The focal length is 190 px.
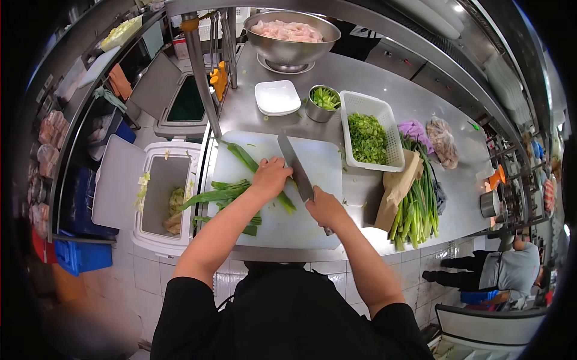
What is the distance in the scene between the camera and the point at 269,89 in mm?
586

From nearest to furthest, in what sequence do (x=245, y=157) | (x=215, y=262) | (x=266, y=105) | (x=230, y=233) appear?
(x=215, y=262)
(x=230, y=233)
(x=245, y=157)
(x=266, y=105)

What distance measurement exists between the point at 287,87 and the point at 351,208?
48.7 centimetres

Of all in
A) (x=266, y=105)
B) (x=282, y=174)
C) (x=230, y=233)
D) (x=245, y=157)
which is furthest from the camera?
(x=266, y=105)

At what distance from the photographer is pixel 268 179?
0.444m

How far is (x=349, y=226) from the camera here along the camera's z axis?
37.9cm

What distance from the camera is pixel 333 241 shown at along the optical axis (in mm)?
520

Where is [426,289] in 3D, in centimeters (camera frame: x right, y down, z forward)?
(166.1, 137.0, 160.5)

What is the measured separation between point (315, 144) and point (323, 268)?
119.1 centimetres

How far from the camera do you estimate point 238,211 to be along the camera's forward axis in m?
0.378

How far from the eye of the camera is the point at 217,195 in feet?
1.573

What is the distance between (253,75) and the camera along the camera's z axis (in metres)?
0.698

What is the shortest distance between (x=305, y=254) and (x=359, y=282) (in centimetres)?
22.2

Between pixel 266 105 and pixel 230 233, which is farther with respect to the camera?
pixel 266 105

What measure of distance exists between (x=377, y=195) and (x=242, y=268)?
43.69 inches

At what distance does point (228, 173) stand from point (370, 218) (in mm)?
498

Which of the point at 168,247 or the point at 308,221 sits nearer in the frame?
the point at 308,221

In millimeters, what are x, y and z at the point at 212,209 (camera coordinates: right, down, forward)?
(-229, 75, 468)

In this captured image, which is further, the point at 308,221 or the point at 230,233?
the point at 308,221

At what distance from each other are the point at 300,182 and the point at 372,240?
1.117ft

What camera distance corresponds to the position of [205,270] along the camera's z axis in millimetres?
275

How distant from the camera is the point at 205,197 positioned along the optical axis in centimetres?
47.9

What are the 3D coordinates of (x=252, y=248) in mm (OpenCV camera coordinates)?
(-138, 211, 547)
